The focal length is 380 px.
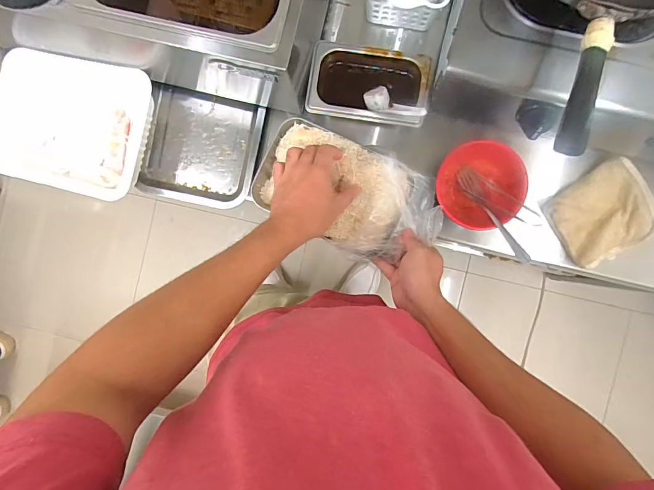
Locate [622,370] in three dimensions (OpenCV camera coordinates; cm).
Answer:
(106.0, 45.0, 134.7)

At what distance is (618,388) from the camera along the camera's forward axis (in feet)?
4.44

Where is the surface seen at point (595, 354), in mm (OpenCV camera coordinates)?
(1007, 412, 1407)

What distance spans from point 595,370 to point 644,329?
8.83 inches

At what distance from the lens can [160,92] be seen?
0.62 metres

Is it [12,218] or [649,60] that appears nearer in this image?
[649,60]

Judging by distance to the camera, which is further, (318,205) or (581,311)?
(581,311)

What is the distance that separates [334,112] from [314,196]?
7.36 inches

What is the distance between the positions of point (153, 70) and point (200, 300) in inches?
17.77

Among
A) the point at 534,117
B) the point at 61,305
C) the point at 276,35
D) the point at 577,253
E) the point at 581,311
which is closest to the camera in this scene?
the point at 276,35

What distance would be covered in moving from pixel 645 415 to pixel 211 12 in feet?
5.86

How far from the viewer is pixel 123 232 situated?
2.00 meters

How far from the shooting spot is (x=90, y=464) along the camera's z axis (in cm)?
22.5

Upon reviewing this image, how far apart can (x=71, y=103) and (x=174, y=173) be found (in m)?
0.20

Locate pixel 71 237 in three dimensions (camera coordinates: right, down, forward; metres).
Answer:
(-1.189, -0.033, 1.745)

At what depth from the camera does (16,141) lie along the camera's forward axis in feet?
1.96

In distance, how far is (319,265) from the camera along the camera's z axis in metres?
1.47

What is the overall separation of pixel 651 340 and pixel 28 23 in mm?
1878

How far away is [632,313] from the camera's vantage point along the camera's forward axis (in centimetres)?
130.0

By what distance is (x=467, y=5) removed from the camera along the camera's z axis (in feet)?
1.58

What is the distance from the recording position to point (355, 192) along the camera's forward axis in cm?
51.9

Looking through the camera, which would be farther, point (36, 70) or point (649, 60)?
point (36, 70)

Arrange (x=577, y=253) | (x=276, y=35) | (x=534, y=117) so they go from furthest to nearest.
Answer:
(x=577, y=253), (x=534, y=117), (x=276, y=35)
